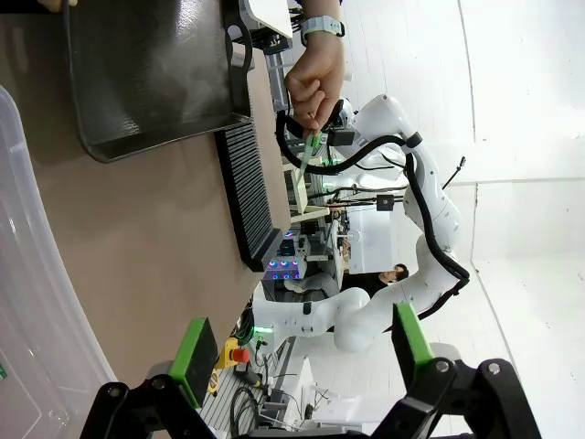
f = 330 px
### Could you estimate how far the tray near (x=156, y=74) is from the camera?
about 0.41 m

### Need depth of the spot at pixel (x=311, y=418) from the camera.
about 1.29 m

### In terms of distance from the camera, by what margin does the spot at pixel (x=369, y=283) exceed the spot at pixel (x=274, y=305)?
about 1.81 m

